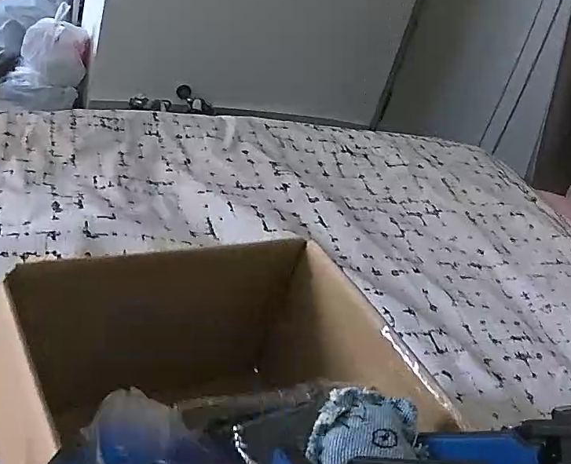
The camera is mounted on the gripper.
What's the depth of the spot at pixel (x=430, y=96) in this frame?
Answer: 168.9 centimeters
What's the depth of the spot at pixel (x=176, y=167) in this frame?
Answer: 53.8 centimeters
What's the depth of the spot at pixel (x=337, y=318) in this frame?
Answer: 27.9 centimeters
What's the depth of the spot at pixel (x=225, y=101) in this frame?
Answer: 167.9 centimeters
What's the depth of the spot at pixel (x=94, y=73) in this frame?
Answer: 147.2 centimeters
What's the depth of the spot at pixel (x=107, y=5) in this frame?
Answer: 136.8 centimeters
